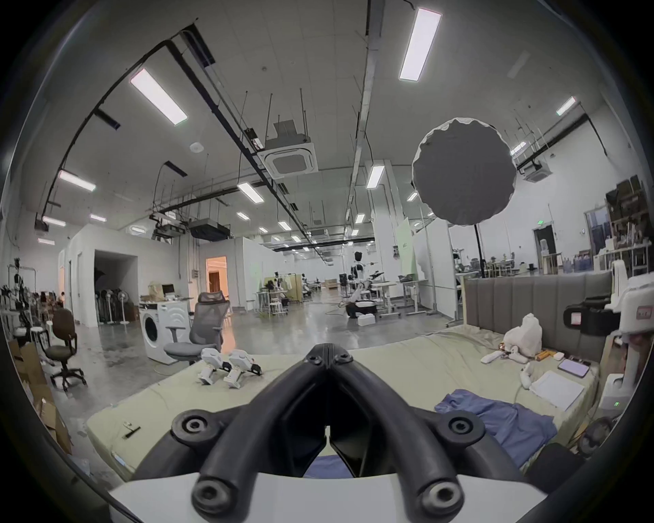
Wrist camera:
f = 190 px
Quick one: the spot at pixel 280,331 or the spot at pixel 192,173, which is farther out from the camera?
The spot at pixel 192,173
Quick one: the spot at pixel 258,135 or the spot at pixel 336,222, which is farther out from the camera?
The spot at pixel 336,222
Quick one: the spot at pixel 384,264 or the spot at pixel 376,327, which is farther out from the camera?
The spot at pixel 384,264
